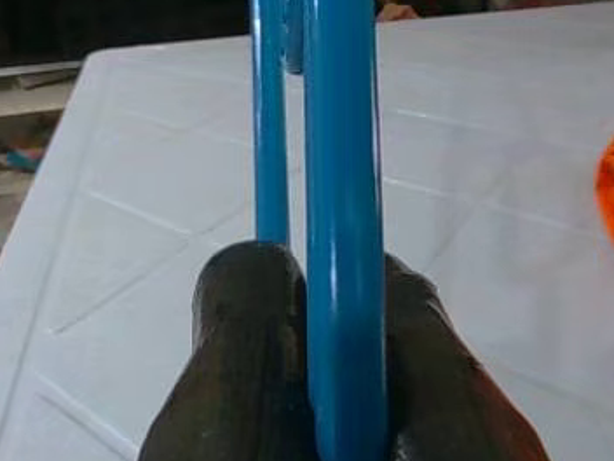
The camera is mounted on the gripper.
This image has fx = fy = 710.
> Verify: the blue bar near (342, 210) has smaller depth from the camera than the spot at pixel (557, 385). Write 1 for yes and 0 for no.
1
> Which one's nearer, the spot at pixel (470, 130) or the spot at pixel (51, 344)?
The spot at pixel (51, 344)
